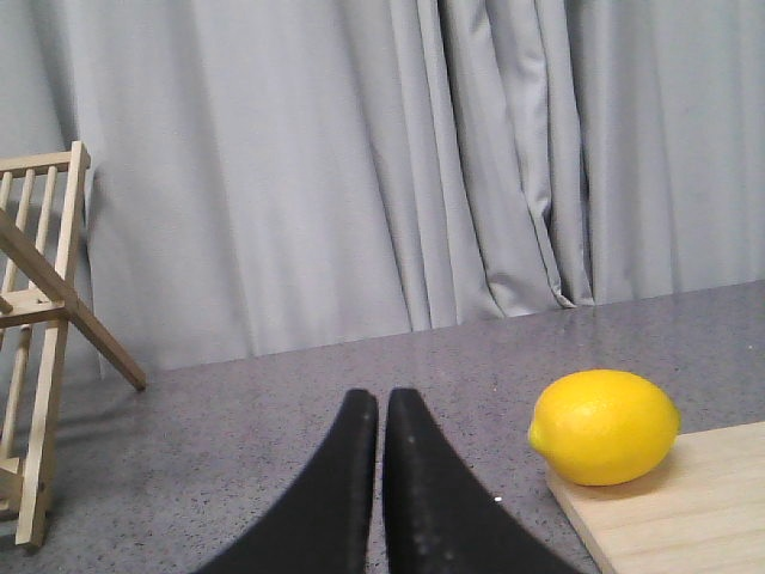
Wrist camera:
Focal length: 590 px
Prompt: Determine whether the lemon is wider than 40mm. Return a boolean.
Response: True

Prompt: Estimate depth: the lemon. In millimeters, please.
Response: 327

